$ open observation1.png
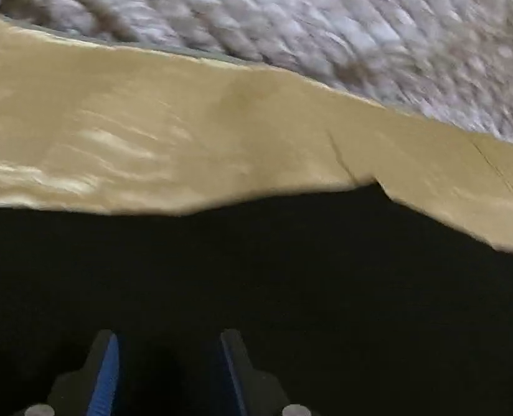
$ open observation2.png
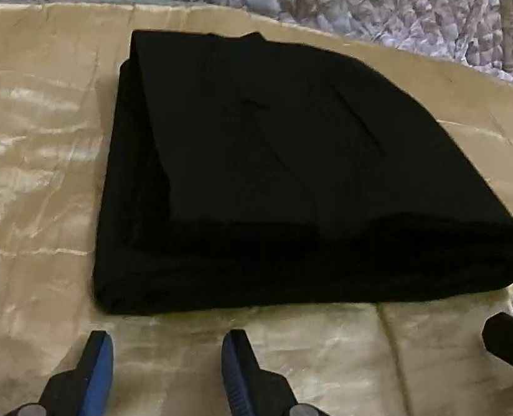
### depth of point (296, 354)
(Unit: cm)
13.1 cm

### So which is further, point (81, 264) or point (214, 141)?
point (214, 141)

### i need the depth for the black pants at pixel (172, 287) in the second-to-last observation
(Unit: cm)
16.1 cm

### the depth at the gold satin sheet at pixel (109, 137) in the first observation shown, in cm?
25.6 cm

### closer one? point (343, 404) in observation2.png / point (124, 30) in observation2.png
point (343, 404) in observation2.png

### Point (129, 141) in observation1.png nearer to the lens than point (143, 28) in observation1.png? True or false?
true

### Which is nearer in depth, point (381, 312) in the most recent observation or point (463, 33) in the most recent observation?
point (381, 312) in the most recent observation

